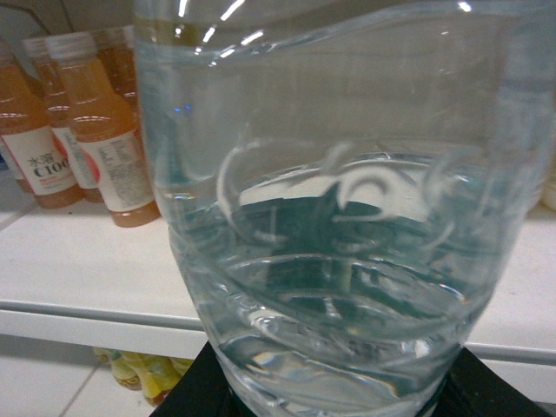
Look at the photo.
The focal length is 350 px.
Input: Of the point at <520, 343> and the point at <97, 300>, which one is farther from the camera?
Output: The more distant is the point at <97, 300>.
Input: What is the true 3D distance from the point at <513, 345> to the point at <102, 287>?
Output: Close to 0.333 m.
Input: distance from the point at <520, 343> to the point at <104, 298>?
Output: Best guess: 0.324 m.
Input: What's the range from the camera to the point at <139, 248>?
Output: About 0.362 m from the camera.
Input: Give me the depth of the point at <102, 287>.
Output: About 0.320 m.
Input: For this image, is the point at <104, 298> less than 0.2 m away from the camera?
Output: No
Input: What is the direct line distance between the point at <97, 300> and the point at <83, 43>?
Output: 0.233 m or so.
